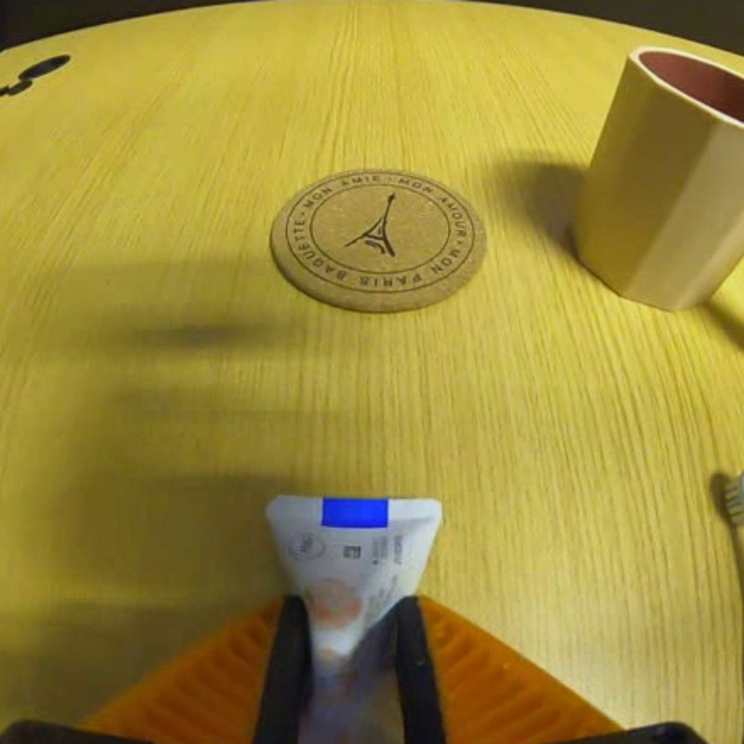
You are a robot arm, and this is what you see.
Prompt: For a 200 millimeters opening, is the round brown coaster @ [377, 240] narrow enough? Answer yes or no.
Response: Yes.

